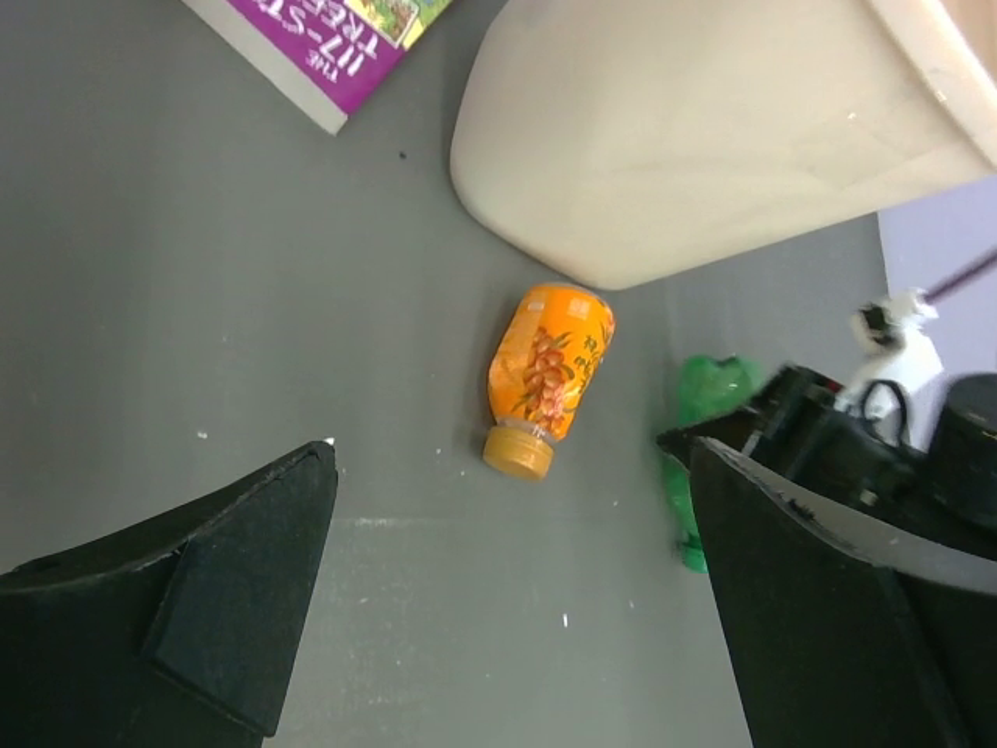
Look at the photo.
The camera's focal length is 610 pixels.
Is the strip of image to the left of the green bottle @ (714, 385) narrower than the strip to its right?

no

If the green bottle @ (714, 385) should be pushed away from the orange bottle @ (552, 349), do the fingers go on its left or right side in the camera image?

left

